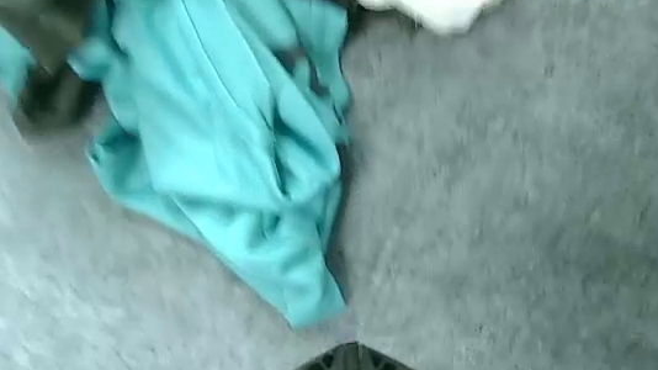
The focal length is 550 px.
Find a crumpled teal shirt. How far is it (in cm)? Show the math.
Location: (222, 141)
Opposite edges: (91, 147), (337, 147)
Span in pixels = 337 − 91 = 246 px
Physical span ≈ 11.9 cm
Depth = focal length × physical span / span in pixels = 550 × 11.9 / 246 = 26.6 cm
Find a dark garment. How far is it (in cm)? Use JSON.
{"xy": [43, 24], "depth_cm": 23.2}
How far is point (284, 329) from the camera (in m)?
0.285
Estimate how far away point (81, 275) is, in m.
0.292
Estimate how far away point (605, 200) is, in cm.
28.0
